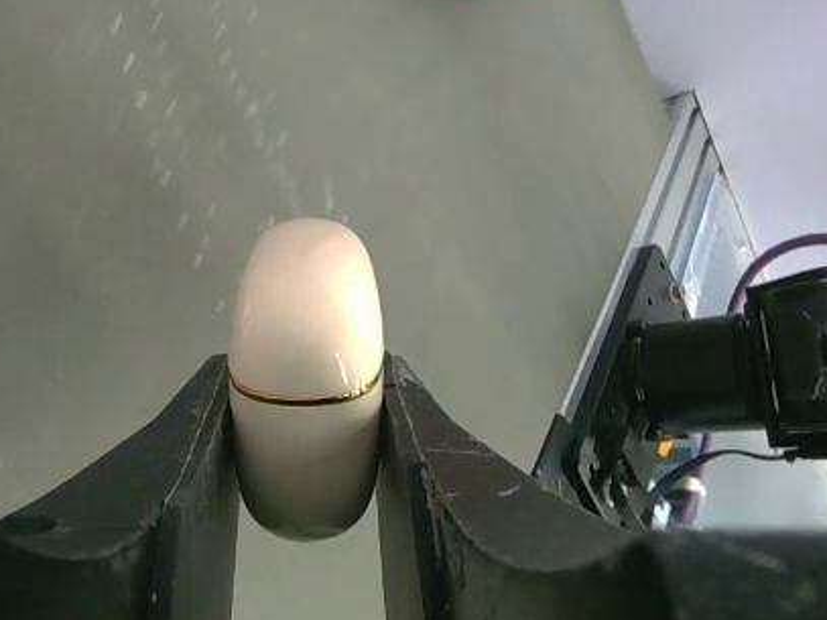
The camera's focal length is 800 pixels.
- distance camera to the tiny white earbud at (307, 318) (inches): 4
